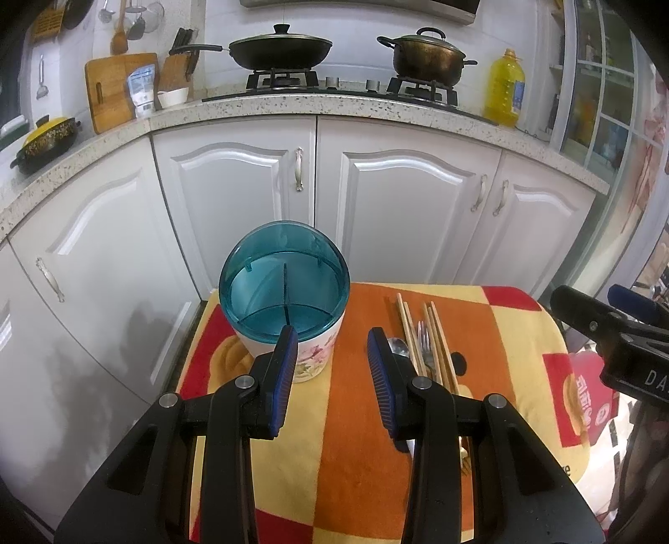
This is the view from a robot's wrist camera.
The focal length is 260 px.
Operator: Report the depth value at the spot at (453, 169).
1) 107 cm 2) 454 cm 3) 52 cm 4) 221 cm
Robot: 3
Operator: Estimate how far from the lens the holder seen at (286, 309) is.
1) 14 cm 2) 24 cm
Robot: 2
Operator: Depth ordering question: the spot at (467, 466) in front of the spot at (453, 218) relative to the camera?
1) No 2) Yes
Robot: 2
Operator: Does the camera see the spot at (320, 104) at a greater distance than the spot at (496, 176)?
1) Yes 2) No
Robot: 2
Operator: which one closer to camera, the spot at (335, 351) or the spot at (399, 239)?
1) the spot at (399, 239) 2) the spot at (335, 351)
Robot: 2
